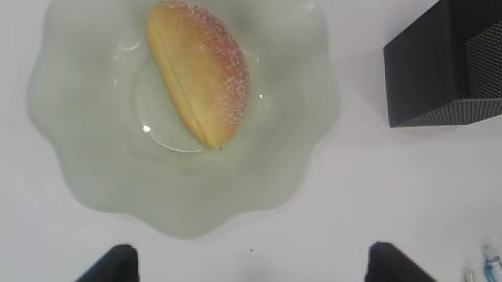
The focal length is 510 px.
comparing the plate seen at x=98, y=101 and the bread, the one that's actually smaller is the bread.
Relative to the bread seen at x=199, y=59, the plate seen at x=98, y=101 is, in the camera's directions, 8.0 centimeters to the left, 2.7 centimeters down and 3.7 centimeters forward.
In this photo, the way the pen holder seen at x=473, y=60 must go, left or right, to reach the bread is left.
